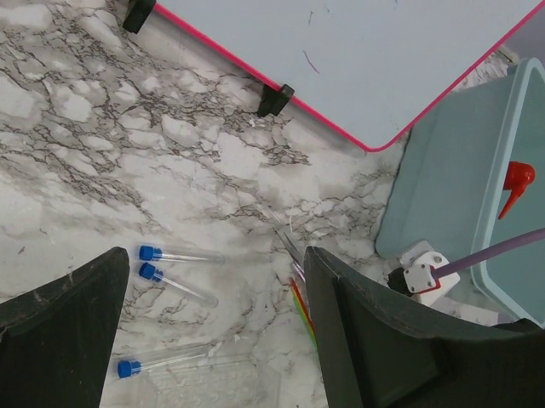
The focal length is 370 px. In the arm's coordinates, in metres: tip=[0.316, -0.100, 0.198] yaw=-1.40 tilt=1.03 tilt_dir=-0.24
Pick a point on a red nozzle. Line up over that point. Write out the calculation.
Red nozzle: pixel (522, 173)
Spot straight below the gripper: (100, 237)
Offset right in the picture ≈ 0.421 m
Offset up in the picture ≈ 0.067 m
Picture right, in the arm's axes = (cos(yaw), sin(yaw)) = (cos(-1.40), sin(-1.40)) = (0.170, -0.985)
Picture up, in the arm's axes = (-sin(yaw), cos(yaw)) = (0.985, 0.170)
Move = offset right · picture right + offset up · picture up = 0.421 · (0.170, -0.985) + 0.067 · (0.985, 0.170) = (0.138, -0.403) m
New position = tip + move = (0.316, -0.100) + (0.138, -0.403) = (0.454, -0.503) m
Distance to move = √(0.138² + (-0.403)²) = 0.426 m
Lined up before the move (within 0.02 m)? 0.426 ≥ 0.02, so no
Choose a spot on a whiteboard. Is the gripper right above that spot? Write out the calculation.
Whiteboard: pixel (371, 57)
Spot straight below the gripper: (100, 237)
Offset right in the picture ≈ 0.229 m
Offset up in the picture ≈ 0.174 m
Picture right, in the arm's axes = (cos(yaw), sin(yaw)) = (cos(-1.40), sin(-1.40)) = (0.170, -0.985)
Picture up, in the arm's axes = (-sin(yaw), cos(yaw)) = (0.985, 0.170)
Move = offset right · picture right + offset up · picture up = 0.229 · (0.170, -0.985) + 0.174 · (0.985, 0.170) = (0.210, -0.196) m
New position = tip + move = (0.316, -0.100) + (0.210, -0.196) = (0.526, -0.296) m
Distance to move = √(0.210² + (-0.196)²) = 0.287 m
Lined up (within 0.02 m)? 0.287 ≥ 0.02, so no
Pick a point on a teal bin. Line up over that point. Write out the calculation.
Teal bin: pixel (496, 123)
Spot straight below the gripper: (100, 237)
Offset right in the picture ≈ 0.405 m
Offset up in the picture ≈ 0.126 m
Picture right, in the arm's axes = (cos(yaw), sin(yaw)) = (cos(-1.40), sin(-1.40)) = (0.170, -0.985)
Picture up, in the arm's axes = (-sin(yaw), cos(yaw)) = (0.985, 0.170)
Move = offset right · picture right + offset up · picture up = 0.405 · (0.170, -0.985) + 0.126 · (0.985, 0.170) = (0.193, -0.378) m
New position = tip + move = (0.316, -0.100) + (0.193, -0.378) = (0.509, -0.478) m
Distance to move = √(0.193² + (-0.378)²) = 0.424 m
Lined up before the move (within 0.02 m)? 0.424 ≥ 0.02, so no
